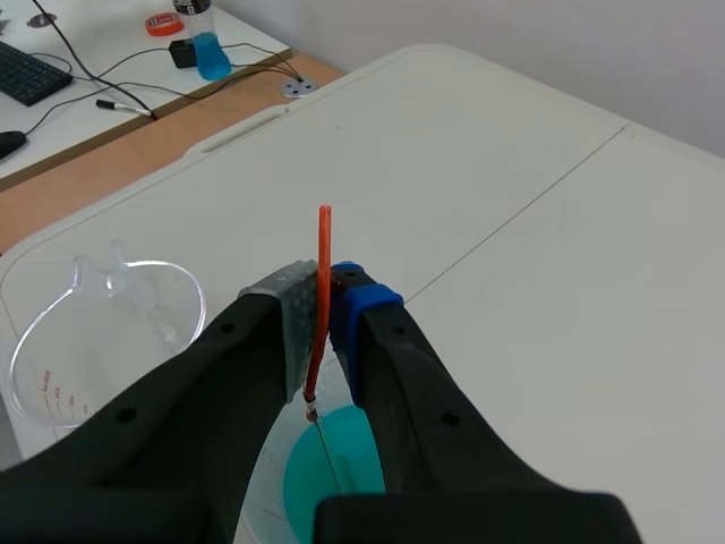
**Question:** I'm trying to tell which is farther from the camera, pixel (650, 93) or pixel (475, 166).
**Answer:** Pixel (650, 93).

**Question:** From where this photo was taken, how far away is pixel (607, 299)? [m]
**Answer:** 0.310 meters.

**Question:** does pixel (144, 81) sit further than 2 meters away from the lens
(yes/no)
**Answer:** No.

**Question:** Estimate how far pixel (611, 170) lies from pixel (607, 214) in the physical scene. [m]
**Answer:** 0.057 meters.

